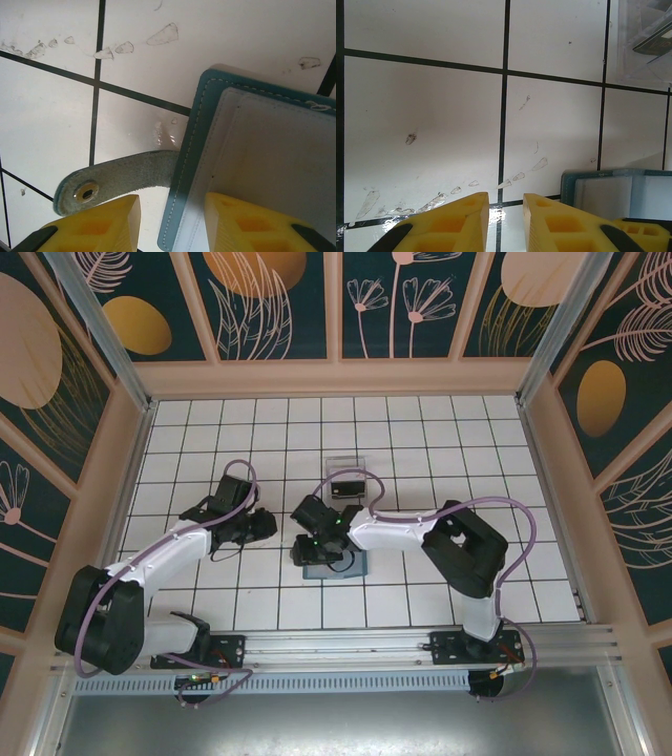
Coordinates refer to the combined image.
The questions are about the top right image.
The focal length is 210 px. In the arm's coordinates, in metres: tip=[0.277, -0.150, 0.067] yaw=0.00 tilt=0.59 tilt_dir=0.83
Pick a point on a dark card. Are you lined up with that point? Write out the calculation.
Dark card: pixel (654, 44)
Going straight down, the gripper lands at: (471, 172)
Error right in the picture ≈ 0.166 m
Error up in the picture ≈ 0.107 m
Picture right, in the arm's axes = (cos(yaw), sin(yaw)) = (cos(0.00), sin(0.00)) = (1.000, 0.000)
Picture up, in the arm's axes = (-sin(yaw), cos(yaw)) = (0.000, 1.000)
Move = error right × picture right + error up × picture up = 0.166 × (1.000, 0.000) + 0.107 × (0.000, 1.000) = (0.166, 0.107) m
Target = tip + move = (0.277, -0.150) + (0.166, 0.107) = (0.443, -0.043) m
Distance to move = √(0.166² + 0.107²) = 0.197 m
Lined up (within 0.02 m)? 0.197 ≥ 0.02, so no
